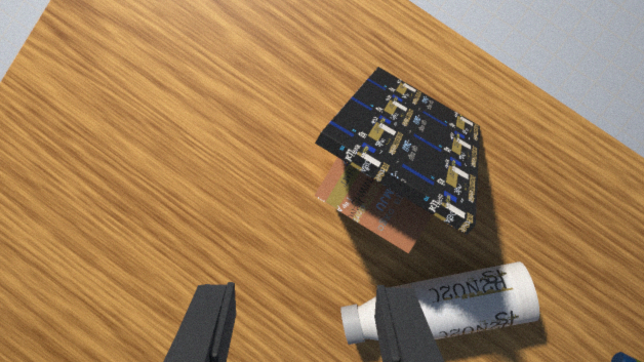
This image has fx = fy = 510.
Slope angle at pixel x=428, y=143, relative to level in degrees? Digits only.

65

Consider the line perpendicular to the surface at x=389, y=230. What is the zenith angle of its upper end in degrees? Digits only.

0

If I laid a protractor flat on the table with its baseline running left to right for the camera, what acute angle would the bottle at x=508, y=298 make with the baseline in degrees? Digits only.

13

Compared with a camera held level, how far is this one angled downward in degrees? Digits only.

86

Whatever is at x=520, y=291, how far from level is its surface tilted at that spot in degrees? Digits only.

18

